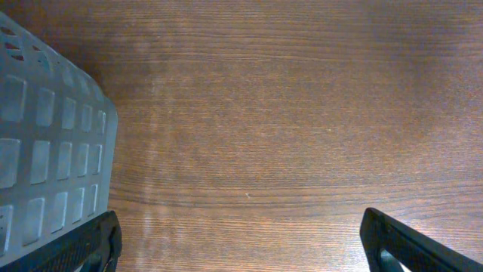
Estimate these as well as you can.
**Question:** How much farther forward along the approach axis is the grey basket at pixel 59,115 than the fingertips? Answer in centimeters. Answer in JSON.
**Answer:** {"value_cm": 8.8}

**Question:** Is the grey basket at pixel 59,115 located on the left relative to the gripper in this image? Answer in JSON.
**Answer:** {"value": true}

